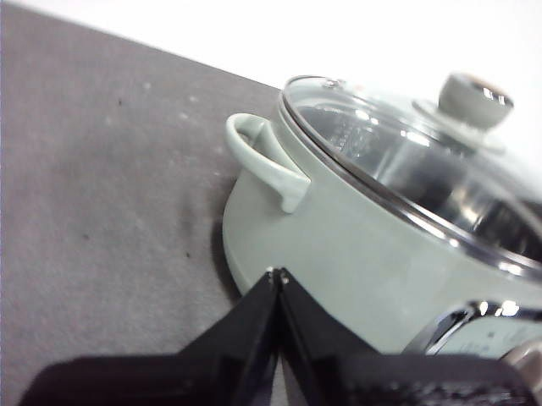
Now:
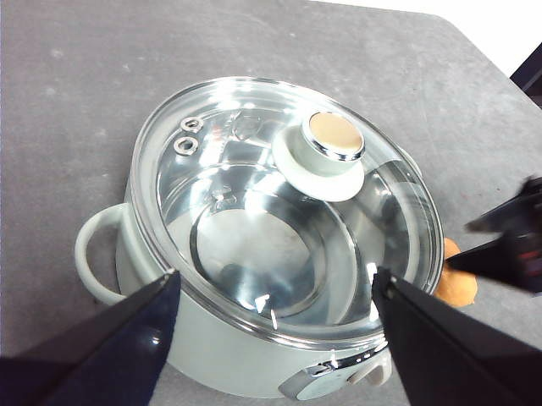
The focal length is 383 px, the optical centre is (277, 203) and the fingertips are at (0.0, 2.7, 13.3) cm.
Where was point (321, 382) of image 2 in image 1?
[467, 340]
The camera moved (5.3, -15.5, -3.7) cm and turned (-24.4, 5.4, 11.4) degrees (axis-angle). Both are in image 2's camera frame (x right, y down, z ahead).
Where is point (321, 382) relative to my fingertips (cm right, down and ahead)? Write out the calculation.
In image 1: (467, 340)
Lens distortion: small
Corrected for the turn = (467, 340) rotated by (24.4, -5.4, -11.4) degrees = (424, 137)
Parallax in y = 137 - 382 = -245 px
Pixels from centre = 137 - 203 = -66 px
Depth = (focal length × move down - pixels from centre × move ahead) / parallax = (383 × (-15.5) - (-66) × (-3.7)) / (-245) = (-5936.5 - 244.2) / (-245) = -6180.7 / (-245) = 25.2 cm
Right of the camera = (x - centre x) × depth / focal length = (321 - 277) × 25.2 / 383 = 2.9 cm
Down from the camera = (y - centre y) × depth / focal length = (382 - 203) × 25.2 / 383 = 11.8 cm
From the fingertips = (right, down, depth) - fingertips = (2.9, 11.8, 25.2) - (0.0, 2.7, 13.3) = (2.9, 9.1, 11.9) cm
Between the fingers? no
